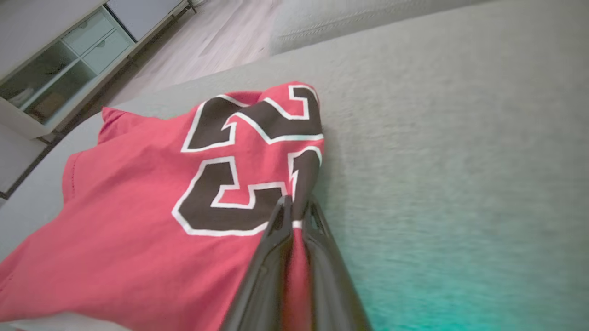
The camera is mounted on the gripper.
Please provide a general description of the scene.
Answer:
A red garment with dark, white-outlined lettering or numerals lies on a grey upholstered surface, with a dark gripper positioned at its edge. In the background, there is a pale floor and a low cabinet with drawers and open shelving.
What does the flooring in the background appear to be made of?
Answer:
The flooring appears to be made of wood or a wood-effect laminate.
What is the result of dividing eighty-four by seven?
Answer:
Twelve.
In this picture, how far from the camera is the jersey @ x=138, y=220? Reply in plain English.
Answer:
Measured from the camera, the jersey @ x=138, y=220 is 0.114 metres away.
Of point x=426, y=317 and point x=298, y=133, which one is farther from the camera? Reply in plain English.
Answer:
For point x=298, y=133 versus point x=426, y=317, the deeper object is point x=298, y=133.
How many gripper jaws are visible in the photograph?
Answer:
Two jaws.
